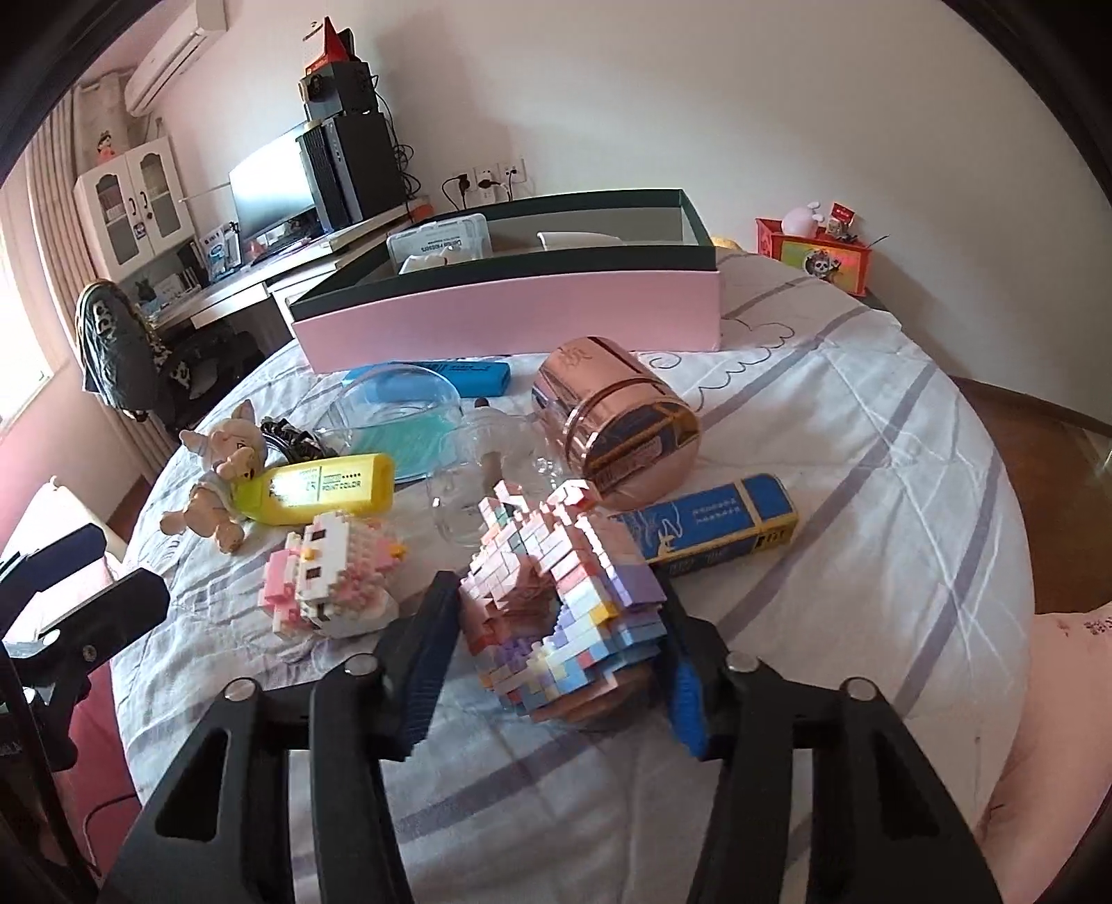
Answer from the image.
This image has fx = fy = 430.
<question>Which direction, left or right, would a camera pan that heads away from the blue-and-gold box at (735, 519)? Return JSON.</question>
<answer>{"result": "left"}</answer>
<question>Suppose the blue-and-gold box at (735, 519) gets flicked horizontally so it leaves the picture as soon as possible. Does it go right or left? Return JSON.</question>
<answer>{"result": "right"}</answer>
